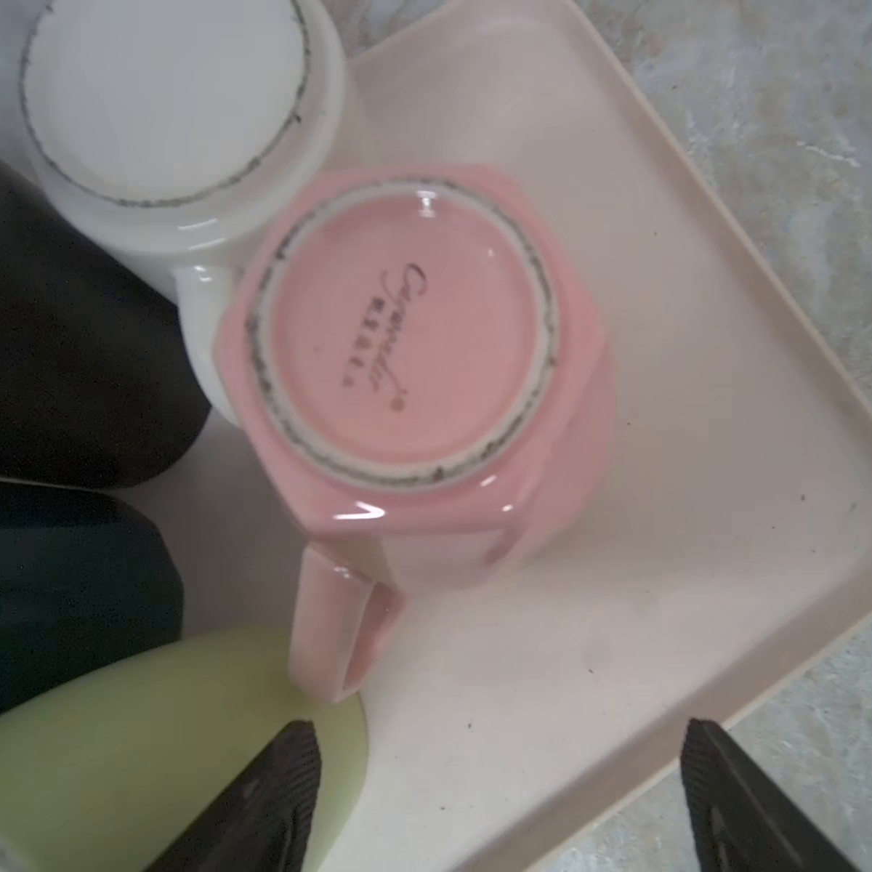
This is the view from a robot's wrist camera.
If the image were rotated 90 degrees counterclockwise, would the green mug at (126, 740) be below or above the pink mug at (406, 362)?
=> below
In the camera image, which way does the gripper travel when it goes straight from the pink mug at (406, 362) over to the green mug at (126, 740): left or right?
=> left
